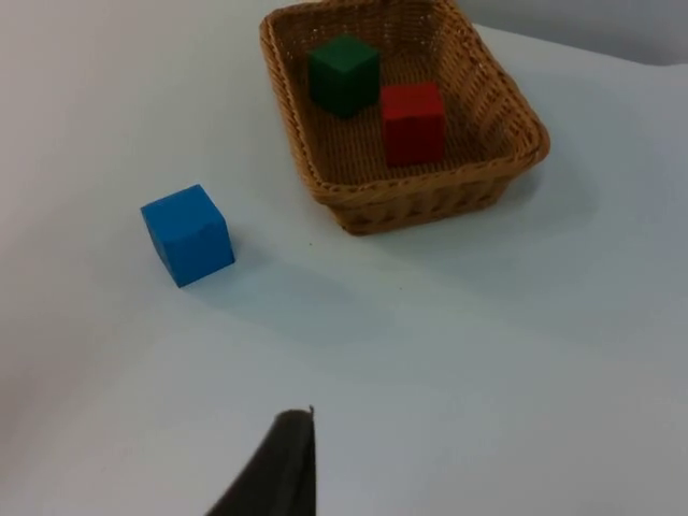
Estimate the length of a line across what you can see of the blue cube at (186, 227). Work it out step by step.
Physical span ≈ 6.7 cm
Opposite edges: (171, 194), (209, 274)
Apparent span = √((209 − 171)² + (274 − 194)²) = 89 px
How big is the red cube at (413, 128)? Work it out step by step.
Physical span ≈ 6.7 cm
Opposite edges: (411, 84), (416, 163)
Apparent span = √((416 − 411)² + (163 − 84)²) = 79 px
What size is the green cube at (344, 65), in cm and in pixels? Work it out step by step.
Physical span ≈ 7.7 cm
Opposite edges: (344, 34), (344, 117)
Apparent span = 117 − 34 = 83 px
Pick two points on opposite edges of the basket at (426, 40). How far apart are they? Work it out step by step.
Physical span ≈ 19.6 cm
Opposite edges: (288, 134), (506, 74)
Apparent span = √((506 − 288)² + (134 − 74)²) = 226 px
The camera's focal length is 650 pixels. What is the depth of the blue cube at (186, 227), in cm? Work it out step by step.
Depth = focal length × physical span / apparent span = 650 × 6.7 / 89 = 48.9 cm
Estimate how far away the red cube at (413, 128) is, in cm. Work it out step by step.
Depth = focal length × physical span / apparent span = 650 × 6.7 / 79 = 55.1 cm
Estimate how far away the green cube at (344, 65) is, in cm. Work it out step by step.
Depth = focal length × physical span / apparent span = 650 × 7.7 / 83 = 60.3 cm
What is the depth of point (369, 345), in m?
0.467
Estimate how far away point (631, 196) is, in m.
0.556
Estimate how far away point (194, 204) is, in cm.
50.0
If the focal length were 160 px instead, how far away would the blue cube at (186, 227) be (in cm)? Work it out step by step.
Depth = focal length × physical span / apparent span = 160 × 6.7 / 89 = 12.0 cm
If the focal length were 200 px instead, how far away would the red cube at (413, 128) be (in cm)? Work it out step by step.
Depth = focal length × physical span / apparent span = 200 × 6.7 / 79 = 17.0 cm
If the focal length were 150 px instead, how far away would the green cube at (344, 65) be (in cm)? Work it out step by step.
Depth = focal length × physical span / apparent span = 150 × 7.7 / 83 = 13.9 cm
